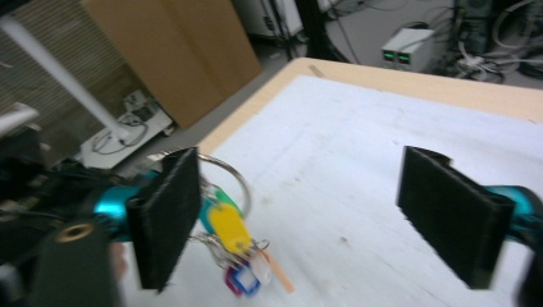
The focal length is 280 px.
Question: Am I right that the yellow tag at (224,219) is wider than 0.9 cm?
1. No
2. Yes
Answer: 2. Yes

